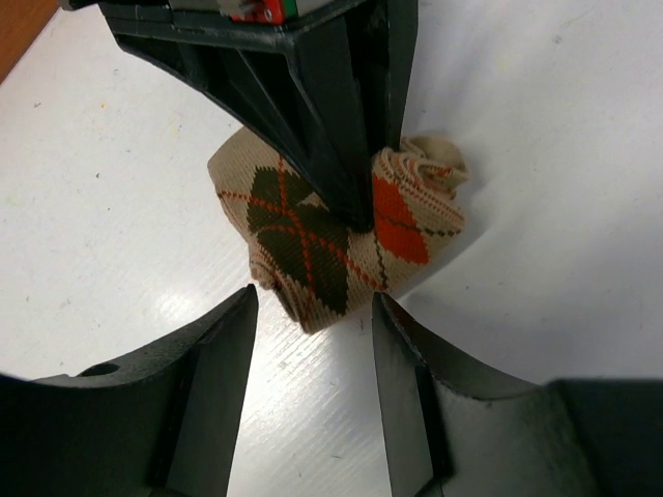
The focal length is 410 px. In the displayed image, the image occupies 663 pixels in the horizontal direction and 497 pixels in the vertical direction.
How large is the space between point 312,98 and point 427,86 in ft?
0.315

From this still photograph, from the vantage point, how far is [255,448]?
19.1cm

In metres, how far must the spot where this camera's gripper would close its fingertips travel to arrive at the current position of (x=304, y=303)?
0.006

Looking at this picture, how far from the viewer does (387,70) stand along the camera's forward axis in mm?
130

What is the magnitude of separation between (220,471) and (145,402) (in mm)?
54

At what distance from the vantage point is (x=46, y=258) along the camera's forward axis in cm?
24.6

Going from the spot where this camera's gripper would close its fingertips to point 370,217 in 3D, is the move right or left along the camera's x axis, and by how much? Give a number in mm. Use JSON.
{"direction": "right", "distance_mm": 21}

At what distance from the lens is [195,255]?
0.213 meters

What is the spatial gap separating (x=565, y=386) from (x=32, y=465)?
5.4 cm

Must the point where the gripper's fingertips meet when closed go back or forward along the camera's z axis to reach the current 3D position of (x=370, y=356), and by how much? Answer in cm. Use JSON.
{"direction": "forward", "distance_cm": 3.0}

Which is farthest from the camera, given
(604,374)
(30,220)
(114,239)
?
(30,220)

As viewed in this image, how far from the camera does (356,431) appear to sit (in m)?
0.177

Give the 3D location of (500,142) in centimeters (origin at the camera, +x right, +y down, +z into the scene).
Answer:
(7.3, -4.6, 17.2)

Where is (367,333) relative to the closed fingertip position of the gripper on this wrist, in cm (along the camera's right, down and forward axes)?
(2.2, 1.9, 3.1)

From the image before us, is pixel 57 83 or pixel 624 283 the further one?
pixel 57 83

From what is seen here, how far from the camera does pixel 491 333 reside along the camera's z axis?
0.541ft

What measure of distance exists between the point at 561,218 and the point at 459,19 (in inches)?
3.98

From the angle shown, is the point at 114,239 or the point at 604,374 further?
the point at 114,239

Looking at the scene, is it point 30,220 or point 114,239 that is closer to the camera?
point 114,239

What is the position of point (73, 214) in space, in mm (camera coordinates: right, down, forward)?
(-155, -22, 243)

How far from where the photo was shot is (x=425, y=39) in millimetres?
187

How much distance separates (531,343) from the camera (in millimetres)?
160

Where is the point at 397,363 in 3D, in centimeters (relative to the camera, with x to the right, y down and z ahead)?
(1.6, 2.7, 9.7)

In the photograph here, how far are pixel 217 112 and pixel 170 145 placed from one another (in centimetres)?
3.3

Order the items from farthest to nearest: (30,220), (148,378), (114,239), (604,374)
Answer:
(30,220) > (114,239) > (604,374) > (148,378)

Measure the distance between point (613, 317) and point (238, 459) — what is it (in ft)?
0.571

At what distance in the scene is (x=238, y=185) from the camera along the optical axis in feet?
0.576
